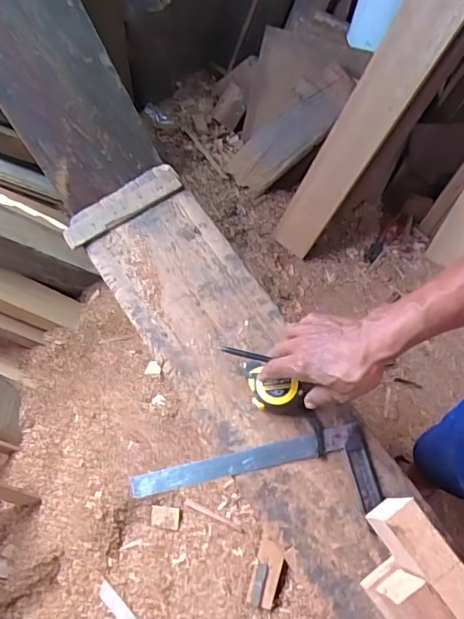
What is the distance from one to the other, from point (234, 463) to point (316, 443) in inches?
4.31

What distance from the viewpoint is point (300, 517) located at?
2.060ft

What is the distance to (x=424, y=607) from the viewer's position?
481 millimetres

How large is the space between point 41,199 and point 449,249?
1092mm

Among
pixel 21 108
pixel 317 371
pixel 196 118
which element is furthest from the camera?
pixel 196 118

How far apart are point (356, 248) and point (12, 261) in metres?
0.884

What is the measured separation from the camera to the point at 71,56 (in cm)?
108.4

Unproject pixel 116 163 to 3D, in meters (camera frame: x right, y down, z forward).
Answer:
(-0.292, -0.368, 1.265)

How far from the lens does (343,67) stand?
55.53 inches

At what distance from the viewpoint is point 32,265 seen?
1.116 m

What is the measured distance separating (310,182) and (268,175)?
0.492 feet

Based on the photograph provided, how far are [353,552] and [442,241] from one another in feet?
3.278

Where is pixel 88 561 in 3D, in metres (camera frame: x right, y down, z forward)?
(-0.237, 0.416, 0.816)

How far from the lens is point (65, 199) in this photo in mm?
1294

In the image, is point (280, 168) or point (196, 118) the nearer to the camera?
point (280, 168)

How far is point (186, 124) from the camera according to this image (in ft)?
5.134

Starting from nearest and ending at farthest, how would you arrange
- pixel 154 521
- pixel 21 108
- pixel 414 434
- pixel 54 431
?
pixel 154 521, pixel 54 431, pixel 21 108, pixel 414 434

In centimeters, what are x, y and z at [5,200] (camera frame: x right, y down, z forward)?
(-54.7, -26.4, 120.2)

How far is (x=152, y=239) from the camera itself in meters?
0.755

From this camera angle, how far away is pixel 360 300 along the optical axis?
1.351 metres

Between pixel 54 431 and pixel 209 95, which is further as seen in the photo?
pixel 209 95

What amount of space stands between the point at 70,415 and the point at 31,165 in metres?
0.618
